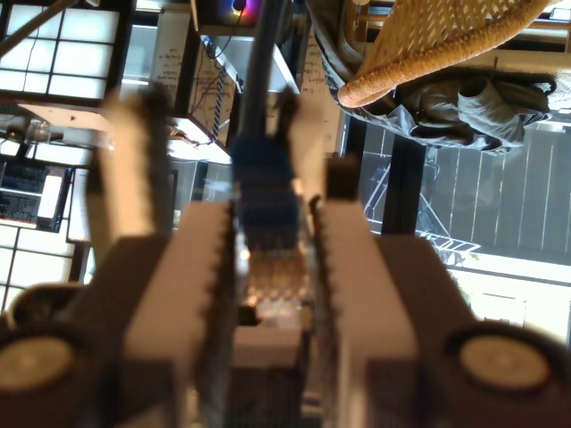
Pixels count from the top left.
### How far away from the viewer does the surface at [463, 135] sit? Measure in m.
2.05

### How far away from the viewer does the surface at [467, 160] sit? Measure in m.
3.32

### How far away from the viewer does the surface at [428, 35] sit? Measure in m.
1.05

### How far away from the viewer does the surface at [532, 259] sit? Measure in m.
3.19

